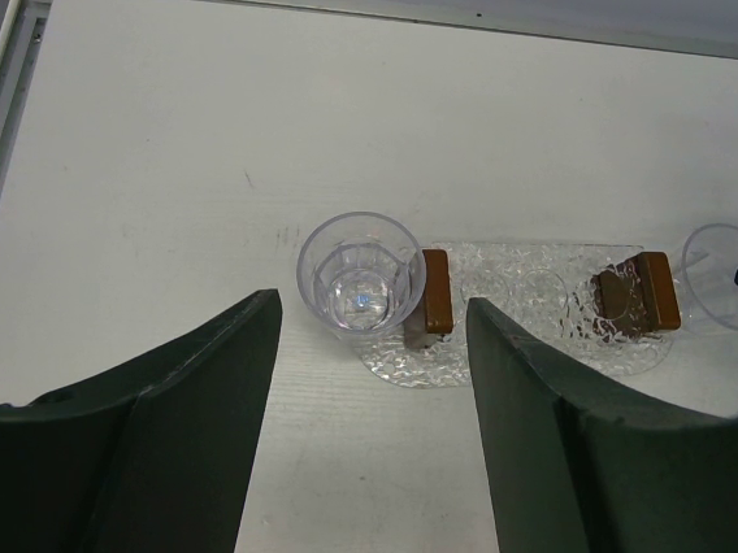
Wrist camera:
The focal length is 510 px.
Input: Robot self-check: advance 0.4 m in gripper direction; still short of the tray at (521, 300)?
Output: No
